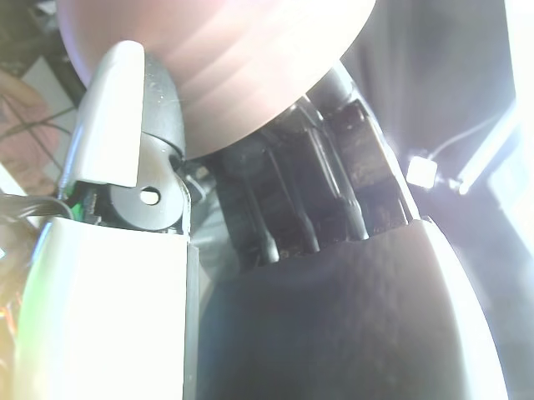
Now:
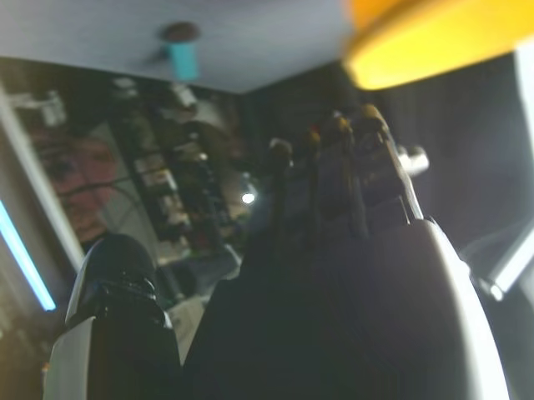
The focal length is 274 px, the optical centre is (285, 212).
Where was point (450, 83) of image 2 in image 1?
out of view
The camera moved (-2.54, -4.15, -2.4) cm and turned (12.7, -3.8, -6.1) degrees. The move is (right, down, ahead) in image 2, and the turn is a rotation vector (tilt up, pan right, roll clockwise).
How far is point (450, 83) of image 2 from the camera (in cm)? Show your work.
In image 1: out of view, so can't triangulate
Estimated depth: about 71.9 cm
